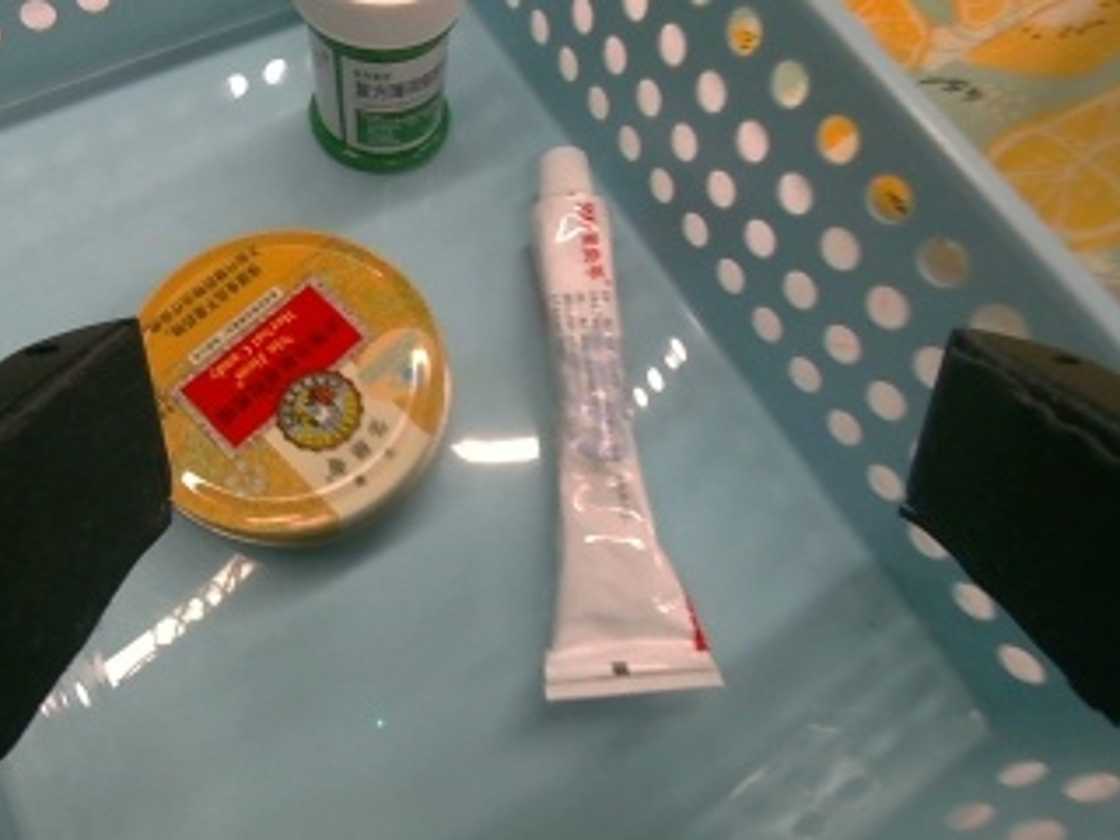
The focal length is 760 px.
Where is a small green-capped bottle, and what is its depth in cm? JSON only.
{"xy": [379, 78], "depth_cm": 18.2}
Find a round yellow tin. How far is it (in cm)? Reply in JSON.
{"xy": [292, 390], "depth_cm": 16.1}
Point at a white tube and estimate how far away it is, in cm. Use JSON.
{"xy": [603, 474], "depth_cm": 16.4}
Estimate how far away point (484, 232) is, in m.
0.207
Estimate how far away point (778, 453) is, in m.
0.191
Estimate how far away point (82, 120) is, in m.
0.210
